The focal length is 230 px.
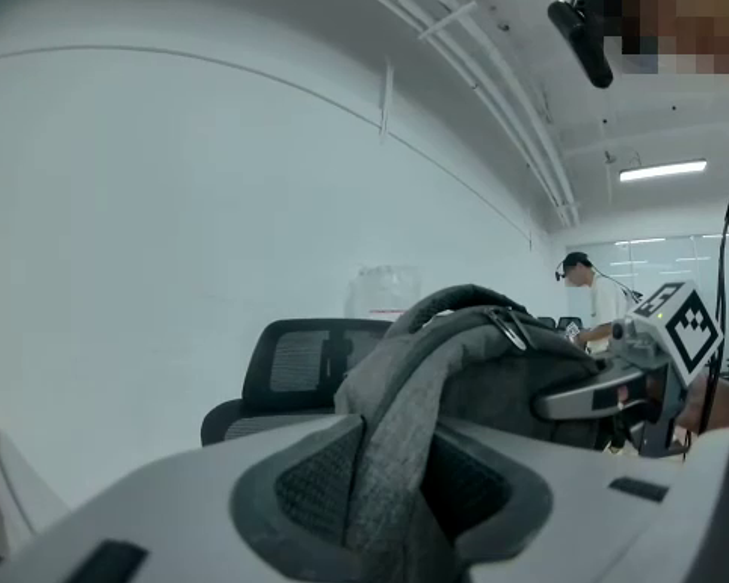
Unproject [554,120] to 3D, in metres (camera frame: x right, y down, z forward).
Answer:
(2.247, -2.170, 1.895)

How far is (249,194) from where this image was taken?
71.5 cm

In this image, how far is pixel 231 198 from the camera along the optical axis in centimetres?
68.2

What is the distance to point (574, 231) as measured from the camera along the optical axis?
108.11 inches

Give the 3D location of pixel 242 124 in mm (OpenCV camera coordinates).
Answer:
(-453, -610, 696)

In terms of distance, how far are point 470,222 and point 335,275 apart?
113.3cm

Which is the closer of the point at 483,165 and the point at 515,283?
the point at 483,165

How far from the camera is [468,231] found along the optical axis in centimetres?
147.3

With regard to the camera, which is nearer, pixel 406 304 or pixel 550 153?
pixel 406 304

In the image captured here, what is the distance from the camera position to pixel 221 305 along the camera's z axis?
0.651 meters

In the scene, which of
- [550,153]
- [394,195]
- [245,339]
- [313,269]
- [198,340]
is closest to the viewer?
[198,340]

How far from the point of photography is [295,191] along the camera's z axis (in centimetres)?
80.7

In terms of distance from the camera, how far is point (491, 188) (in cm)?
177.8

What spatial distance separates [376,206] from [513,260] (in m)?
1.683

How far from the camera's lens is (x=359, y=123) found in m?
0.994

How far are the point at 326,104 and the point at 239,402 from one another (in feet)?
3.864

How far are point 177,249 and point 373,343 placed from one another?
63.4 centimetres

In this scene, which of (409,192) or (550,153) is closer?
(409,192)

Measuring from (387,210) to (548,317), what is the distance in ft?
8.086

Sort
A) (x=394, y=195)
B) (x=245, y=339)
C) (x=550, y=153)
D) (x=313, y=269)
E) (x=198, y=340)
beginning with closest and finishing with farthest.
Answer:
(x=198, y=340) < (x=245, y=339) < (x=313, y=269) < (x=394, y=195) < (x=550, y=153)

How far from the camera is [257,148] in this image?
2.395ft

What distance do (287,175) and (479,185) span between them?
1535 millimetres

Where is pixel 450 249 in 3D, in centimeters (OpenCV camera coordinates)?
(52.0, -25.9, 132.5)
